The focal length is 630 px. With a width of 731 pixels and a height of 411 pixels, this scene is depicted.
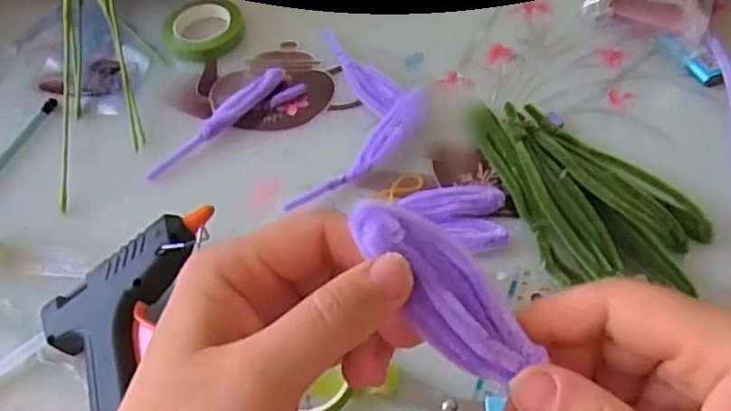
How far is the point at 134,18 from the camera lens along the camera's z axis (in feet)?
1.83

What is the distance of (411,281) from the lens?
0.19m

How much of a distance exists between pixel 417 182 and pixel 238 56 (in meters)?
0.20

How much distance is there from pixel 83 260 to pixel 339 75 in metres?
0.23

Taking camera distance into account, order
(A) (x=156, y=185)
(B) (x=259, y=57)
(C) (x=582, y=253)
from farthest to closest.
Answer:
1. (B) (x=259, y=57)
2. (A) (x=156, y=185)
3. (C) (x=582, y=253)

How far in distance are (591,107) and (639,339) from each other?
1.007 ft

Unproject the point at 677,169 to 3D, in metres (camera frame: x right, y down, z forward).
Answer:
(0.202, -0.023, 0.410)

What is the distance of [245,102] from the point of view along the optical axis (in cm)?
47.4

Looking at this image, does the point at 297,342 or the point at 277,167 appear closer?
the point at 297,342

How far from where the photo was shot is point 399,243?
19.4cm

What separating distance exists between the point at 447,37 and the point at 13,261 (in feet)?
1.19

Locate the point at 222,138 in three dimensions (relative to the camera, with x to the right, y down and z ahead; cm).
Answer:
(-10.5, -4.9, 46.3)

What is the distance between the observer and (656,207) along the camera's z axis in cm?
37.4

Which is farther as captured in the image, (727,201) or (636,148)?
(636,148)

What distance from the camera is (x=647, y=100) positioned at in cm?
45.1

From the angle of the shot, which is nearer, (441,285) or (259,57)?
(441,285)

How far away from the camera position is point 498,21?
1.725ft

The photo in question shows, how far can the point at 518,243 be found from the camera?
385 mm

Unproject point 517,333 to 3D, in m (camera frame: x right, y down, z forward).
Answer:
(0.047, 0.039, 0.194)

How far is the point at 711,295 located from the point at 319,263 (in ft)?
0.85

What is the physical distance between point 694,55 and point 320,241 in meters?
0.38

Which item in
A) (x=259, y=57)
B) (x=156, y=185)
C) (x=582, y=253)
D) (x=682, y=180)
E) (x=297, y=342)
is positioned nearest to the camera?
(x=297, y=342)

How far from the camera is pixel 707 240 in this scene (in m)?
0.37
